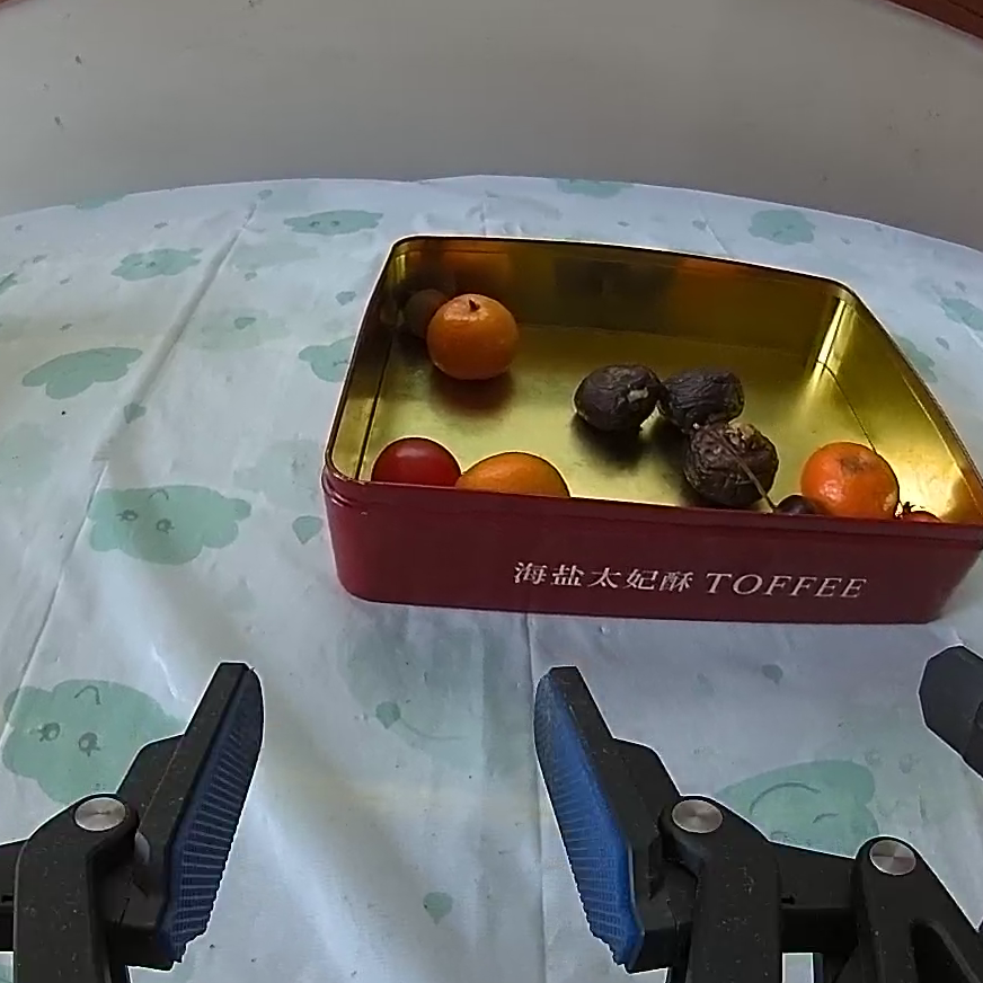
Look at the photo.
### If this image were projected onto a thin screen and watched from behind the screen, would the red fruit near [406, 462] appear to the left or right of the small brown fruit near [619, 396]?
right

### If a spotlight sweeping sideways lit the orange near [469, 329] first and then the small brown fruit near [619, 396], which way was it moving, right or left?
right

